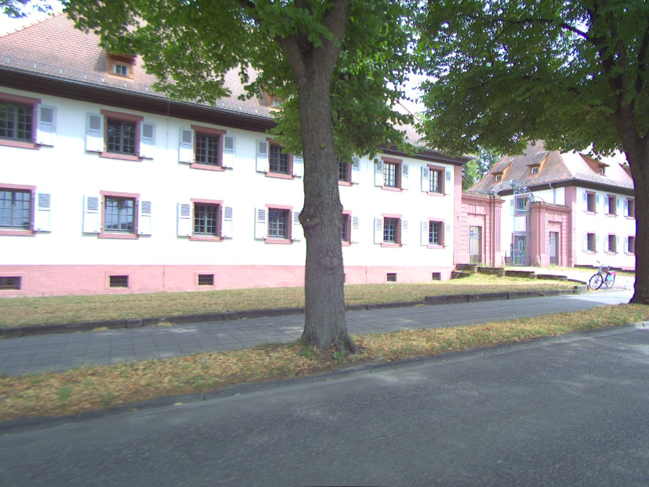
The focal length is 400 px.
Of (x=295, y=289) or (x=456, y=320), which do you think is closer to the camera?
(x=456, y=320)

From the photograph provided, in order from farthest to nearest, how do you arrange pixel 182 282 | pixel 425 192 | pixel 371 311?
pixel 425 192 > pixel 182 282 > pixel 371 311

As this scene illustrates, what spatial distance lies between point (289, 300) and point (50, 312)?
4.88 meters

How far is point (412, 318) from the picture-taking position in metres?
8.42

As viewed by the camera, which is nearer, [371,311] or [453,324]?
[453,324]

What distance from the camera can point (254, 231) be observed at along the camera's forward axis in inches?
709

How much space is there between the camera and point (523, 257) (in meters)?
28.3

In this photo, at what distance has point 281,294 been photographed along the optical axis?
458 inches

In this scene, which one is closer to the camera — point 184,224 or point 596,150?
point 596,150

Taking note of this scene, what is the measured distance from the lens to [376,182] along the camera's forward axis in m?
21.2

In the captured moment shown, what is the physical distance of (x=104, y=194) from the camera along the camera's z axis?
15585mm

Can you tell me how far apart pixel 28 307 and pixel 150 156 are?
344 inches

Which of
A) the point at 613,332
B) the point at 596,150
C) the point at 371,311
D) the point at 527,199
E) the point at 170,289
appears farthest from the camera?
the point at 527,199

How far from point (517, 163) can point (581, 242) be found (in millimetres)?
8741

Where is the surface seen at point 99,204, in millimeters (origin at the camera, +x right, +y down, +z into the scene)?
(-8372, -1383, 15395)

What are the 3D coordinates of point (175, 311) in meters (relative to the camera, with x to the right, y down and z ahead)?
(-3.05, 1.34, 8.38)

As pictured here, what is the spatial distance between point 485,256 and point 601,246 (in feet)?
43.8

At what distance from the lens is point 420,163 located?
22.6 meters

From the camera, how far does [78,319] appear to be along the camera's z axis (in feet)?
24.2

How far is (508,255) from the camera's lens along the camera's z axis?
1324 inches

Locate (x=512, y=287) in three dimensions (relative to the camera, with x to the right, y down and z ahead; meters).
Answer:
(6.30, 1.40, 13.08)

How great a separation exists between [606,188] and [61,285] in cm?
3708

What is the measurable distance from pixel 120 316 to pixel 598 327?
936 cm
